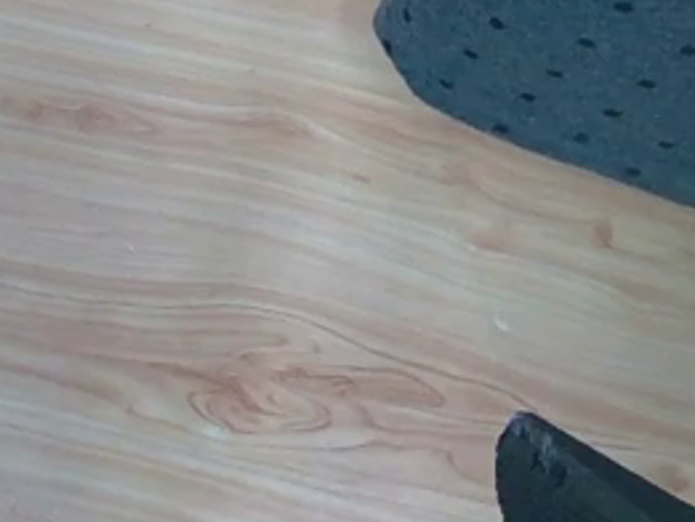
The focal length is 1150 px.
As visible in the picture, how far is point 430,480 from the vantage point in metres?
0.378

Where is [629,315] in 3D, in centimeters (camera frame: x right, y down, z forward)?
(9.1, 1.8, 39.2)

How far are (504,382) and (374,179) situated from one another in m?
0.079

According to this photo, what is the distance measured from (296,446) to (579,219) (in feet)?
0.394

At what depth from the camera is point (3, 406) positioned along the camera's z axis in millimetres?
363

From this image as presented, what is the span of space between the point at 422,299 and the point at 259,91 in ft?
0.287

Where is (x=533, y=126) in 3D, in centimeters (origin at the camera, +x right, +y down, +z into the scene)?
(5.2, -3.8, 33.8)

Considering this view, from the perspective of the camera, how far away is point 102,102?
0.377 meters

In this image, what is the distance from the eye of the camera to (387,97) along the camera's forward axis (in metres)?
0.389

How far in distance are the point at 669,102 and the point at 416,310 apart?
11.5cm

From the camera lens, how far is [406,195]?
38.7 centimetres

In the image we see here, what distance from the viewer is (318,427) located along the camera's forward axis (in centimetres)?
37.5

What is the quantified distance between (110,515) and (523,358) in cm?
14.4

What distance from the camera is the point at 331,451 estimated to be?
375 millimetres

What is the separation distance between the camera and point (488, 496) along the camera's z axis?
38.0cm

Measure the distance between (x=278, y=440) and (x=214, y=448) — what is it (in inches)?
0.83

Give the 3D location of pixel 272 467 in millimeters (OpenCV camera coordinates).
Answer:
(-25, 67, 372)

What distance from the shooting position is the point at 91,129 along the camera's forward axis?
37.6cm
